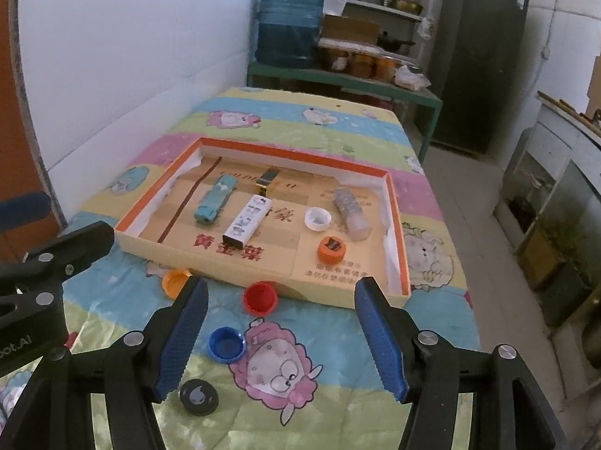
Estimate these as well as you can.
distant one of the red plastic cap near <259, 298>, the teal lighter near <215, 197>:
teal lighter
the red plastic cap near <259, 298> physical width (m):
0.031
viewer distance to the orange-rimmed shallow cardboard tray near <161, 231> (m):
0.306
